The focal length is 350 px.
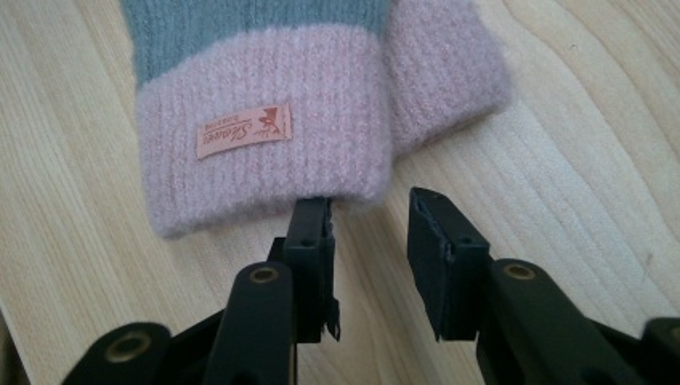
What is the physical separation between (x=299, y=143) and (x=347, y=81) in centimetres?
2.4

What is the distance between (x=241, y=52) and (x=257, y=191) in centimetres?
4.7

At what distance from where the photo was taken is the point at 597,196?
0.389ft

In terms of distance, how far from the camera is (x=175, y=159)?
116 mm

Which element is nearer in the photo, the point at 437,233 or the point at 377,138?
the point at 437,233

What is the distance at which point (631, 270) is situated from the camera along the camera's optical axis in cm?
11.6

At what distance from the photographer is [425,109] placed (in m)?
0.119

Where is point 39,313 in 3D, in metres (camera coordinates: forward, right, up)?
(0.137, -0.118, -0.048)

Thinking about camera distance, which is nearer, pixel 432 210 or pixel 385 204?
pixel 432 210

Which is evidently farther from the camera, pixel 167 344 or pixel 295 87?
pixel 295 87

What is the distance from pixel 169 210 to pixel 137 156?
0.036m

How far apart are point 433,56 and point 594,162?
6.6 centimetres

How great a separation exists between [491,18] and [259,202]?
4.16 inches

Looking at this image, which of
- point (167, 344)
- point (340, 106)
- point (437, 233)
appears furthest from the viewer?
point (340, 106)

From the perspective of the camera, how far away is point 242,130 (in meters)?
0.108

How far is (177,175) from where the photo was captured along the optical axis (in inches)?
4.55

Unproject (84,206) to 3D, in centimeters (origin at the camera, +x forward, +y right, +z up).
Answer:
(13.7, -10.1, -0.6)

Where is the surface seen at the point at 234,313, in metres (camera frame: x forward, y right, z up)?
(0.058, -0.017, -0.020)

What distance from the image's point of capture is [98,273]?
0.443ft

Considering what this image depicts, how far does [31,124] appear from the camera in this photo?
142 mm

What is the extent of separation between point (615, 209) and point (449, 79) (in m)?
0.071

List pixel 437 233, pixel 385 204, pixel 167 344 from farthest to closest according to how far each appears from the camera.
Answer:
pixel 385 204 → pixel 437 233 → pixel 167 344

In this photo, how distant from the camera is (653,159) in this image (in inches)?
4.62
